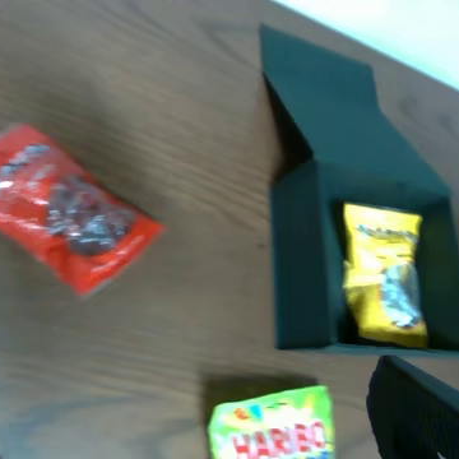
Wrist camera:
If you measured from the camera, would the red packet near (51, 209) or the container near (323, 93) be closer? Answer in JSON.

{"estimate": "red packet"}

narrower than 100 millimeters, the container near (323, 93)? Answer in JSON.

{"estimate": false}

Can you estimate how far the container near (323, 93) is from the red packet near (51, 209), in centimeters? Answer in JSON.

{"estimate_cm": 39.5}

